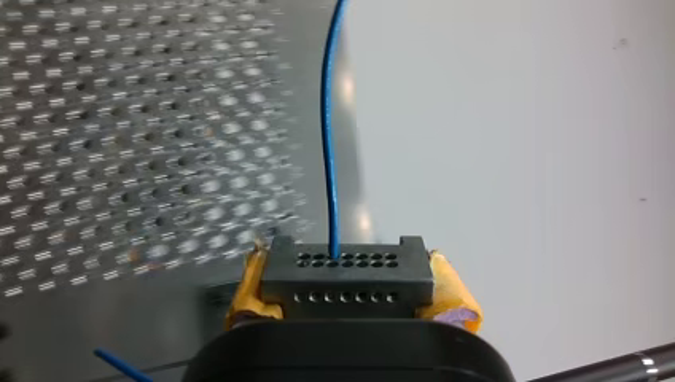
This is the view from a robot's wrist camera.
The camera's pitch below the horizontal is 75 degrees.
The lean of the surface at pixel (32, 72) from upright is 85 degrees.
